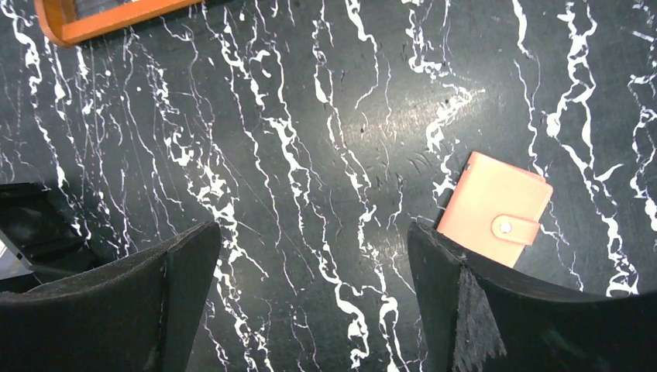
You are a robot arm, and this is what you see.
Prompt: distance from camera to point (392, 277)? I need it in centimeters. No need to be exact.
Response: 36

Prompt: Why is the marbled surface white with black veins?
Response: It's actually the other way round: the surface is dark with white veins.

Prompt: Taking depth into account, what's the distance between the card holder @ (496, 211) and point (115, 208)? I need it in centimeters. No need to be exact.
Response: 45

Prompt: Determine the distance from point (290, 123) to point (392, 277). I need it in centimeters. No need to be exact.
Response: 20

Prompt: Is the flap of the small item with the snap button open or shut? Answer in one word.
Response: Shut

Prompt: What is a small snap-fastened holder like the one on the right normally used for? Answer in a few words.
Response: Carrying cards or cash

Prompt: Give the depth of the card holder @ (496, 211) relative to the camera. I need it in centimeters. No need to be exact.
Response: 31

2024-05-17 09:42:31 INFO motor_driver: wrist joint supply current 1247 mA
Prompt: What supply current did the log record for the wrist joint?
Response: The log recorded a wrist joint supply current of 1247 mA.

